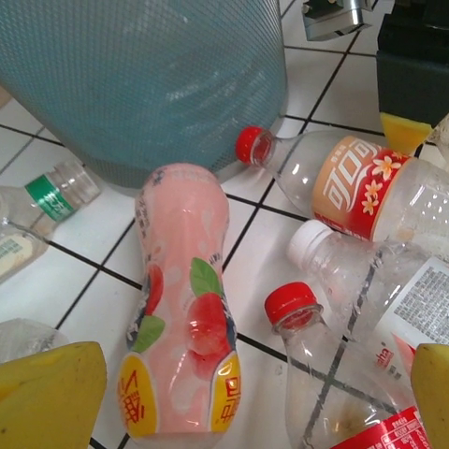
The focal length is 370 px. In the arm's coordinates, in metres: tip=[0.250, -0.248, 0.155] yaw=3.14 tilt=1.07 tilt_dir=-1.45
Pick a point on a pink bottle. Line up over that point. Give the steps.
Pink bottle: pixel (184, 309)
Spot straight below the gripper: (312, 425)
Error right in the image ≈ -0.057 m
Error up in the image ≈ 0.050 m
Image right, in the arm's axes = (cos(yaw), sin(yaw)) = (cos(3.14), sin(3.14)) = (-1.000, 0.002)
Image up, in the arm's axes = (-sin(yaw), cos(yaw)) = (-0.002, -1.000)
Move = error right · image right + error up · image up = -0.057 · (-1.000, 0.002) + 0.050 · (-0.002, -1.000) = (0.057, -0.050) m
Target = tip + move = (0.250, -0.248) + (0.057, -0.050) = (0.307, -0.298) m
Distance to move = √(0.057² + (-0.050)²) = 0.076 m
Lined up before moving (within 0.02 m)? 0.076 ≥ 0.02, so no
